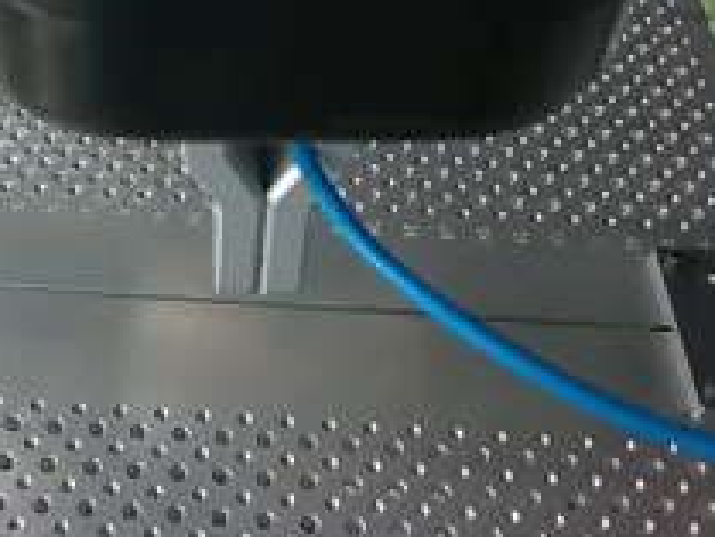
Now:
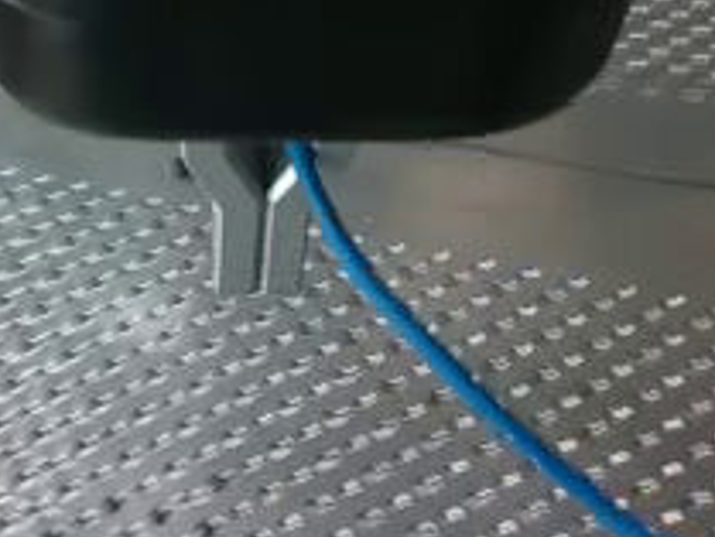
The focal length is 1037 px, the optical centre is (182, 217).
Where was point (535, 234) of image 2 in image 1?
[131, 371]
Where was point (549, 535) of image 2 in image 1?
out of view
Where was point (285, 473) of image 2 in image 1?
out of view
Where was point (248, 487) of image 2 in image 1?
out of view
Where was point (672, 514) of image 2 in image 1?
out of view
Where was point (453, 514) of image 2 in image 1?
out of view
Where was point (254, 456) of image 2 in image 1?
out of view
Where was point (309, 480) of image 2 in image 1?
out of view
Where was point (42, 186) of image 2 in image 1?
out of view
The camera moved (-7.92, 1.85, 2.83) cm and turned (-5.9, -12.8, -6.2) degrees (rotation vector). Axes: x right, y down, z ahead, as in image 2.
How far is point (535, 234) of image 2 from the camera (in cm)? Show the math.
Match in image 1: (131, 371)
Lens distortion: small
Without the rotation = (131, 371) rotated by (5.9, 12.8, 6.2) degrees = (353, 270)
Parallax in x = 353 − 535 = -182 px
Pixels from centre = 353 − 182 = 171 px
Depth = (focal length × move right − pixels from centre × move ahead) ÷ parallax = (1037 × (-7.92) − 171 × 2.83) ÷ (-182) = (-8213.04 − 483.93) ÷ (-182) = -8696.97 ÷ (-182) = 47.8 cm
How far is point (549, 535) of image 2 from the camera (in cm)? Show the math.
Match in image 1: out of view, so can't triangulate
Depth by eye ≈ 40.2 cm
